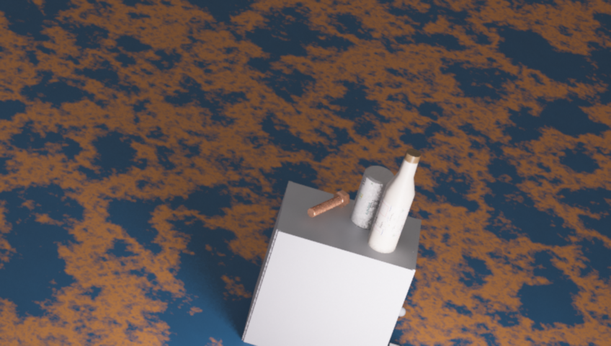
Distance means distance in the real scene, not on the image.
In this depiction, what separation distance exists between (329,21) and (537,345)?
138.2cm

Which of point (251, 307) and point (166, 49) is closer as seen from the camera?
point (251, 307)

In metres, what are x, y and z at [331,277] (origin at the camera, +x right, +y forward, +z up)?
(0.052, 3.676, -0.213)

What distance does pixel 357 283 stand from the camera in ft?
12.060

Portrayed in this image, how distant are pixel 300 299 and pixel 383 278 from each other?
7.27 inches

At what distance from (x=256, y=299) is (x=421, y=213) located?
2.530ft

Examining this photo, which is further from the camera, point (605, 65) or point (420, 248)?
point (605, 65)

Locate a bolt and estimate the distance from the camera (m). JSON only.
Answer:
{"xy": [330, 204], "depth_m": 3.722}

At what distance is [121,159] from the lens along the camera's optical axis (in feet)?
13.873

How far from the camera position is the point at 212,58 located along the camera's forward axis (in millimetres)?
4730

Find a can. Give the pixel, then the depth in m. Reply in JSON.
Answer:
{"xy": [369, 196], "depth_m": 3.673}

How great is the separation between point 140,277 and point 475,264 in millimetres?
852

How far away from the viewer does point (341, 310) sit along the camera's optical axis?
12.192ft

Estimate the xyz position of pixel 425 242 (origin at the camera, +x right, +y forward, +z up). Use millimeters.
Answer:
(286, 4279, -166)

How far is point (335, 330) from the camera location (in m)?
3.745

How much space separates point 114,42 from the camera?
15.304 feet

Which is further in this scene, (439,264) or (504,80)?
(504,80)

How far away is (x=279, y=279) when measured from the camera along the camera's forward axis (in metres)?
3.694

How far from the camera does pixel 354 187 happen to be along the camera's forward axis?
439.5 centimetres
